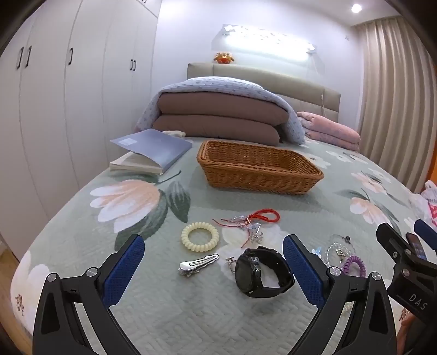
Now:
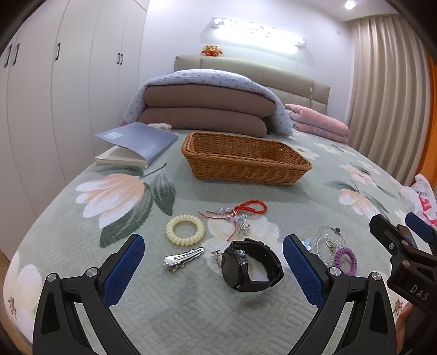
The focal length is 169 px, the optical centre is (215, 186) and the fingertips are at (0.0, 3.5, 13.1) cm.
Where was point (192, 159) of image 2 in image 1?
[207, 167]
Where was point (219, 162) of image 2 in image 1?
[234, 171]
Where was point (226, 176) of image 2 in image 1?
[240, 185]
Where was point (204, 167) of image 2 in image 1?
[219, 175]
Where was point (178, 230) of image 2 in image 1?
[193, 237]
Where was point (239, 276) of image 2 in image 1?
[252, 282]
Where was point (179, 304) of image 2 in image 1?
[192, 309]
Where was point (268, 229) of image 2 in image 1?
[280, 238]
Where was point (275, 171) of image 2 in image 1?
[288, 180]
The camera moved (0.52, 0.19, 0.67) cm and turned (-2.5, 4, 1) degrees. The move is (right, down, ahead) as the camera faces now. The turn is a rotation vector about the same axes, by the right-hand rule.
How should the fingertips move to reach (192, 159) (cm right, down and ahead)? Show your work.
Match in image 1: (207, 167)
Lens distortion: small
Corrected for the turn = (207, 167) rotated by (2.5, -4, -1) degrees = (195, 160)
Parallax in x = 195 - 192 = 3 px, too small to triangulate
Depth ≈ 30.7 cm
Right of the camera ≈ -4.2 cm
Down from the camera ≈ -5.1 cm
Offset = (right, down, depth) - fingertips = (-4.2, -5.1, 30.7) - (0.0, 3.5, 13.1) = (-4.2, -8.6, 17.6) cm
Between the fingers? no
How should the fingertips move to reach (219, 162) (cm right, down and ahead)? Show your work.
Match in image 1: (234, 171)
Lens distortion: small
Corrected for the turn = (234, 171) rotated by (2.5, -4, -1) degrees = (222, 163)
Parallax in x = 222 - 219 = 3 px, too small to triangulate
Depth ≈ 31.1 cm
Right of the camera ≈ 0.9 cm
Down from the camera ≈ -4.6 cm
Offset = (right, down, depth) - fingertips = (0.9, -4.6, 31.1) - (0.0, 3.5, 13.1) = (0.9, -8.1, 18.0) cm
Between the fingers? no
